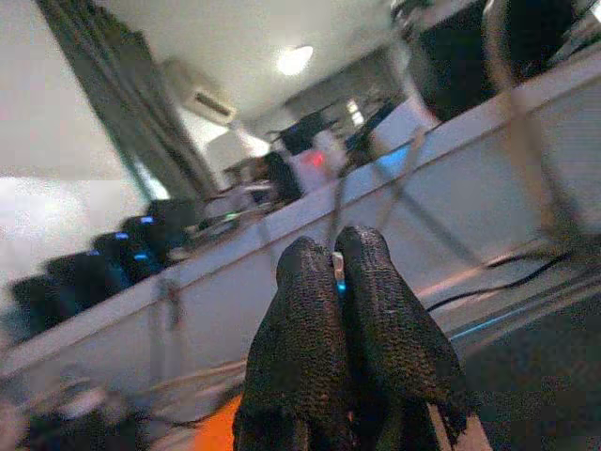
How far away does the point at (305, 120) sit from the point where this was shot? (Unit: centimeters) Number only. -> 53.2
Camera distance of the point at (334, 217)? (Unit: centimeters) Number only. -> 49.8
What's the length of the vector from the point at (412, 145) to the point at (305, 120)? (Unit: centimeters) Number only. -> 15.6
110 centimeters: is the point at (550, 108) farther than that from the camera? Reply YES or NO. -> NO
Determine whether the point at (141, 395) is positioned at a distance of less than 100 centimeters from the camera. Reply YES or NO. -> YES
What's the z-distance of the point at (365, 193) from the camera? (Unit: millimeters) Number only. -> 492
